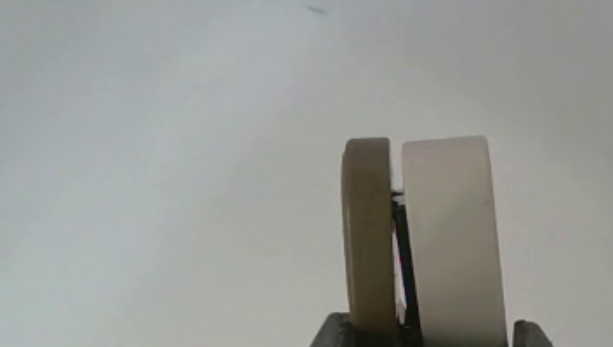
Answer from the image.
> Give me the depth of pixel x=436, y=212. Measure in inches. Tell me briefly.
I'd say 5.0 in.
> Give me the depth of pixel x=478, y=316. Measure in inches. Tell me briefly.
I'd say 5.0 in.
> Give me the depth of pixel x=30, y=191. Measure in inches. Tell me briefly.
I'd say 18.8 in.
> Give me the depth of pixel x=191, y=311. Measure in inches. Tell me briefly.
I'd say 15.4 in.
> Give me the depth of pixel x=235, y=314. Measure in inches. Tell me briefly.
I'd say 14.9 in.
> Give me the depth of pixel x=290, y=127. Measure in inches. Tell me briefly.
I'd say 16.6 in.
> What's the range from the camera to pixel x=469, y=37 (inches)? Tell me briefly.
It's roughly 15.9 in from the lens.
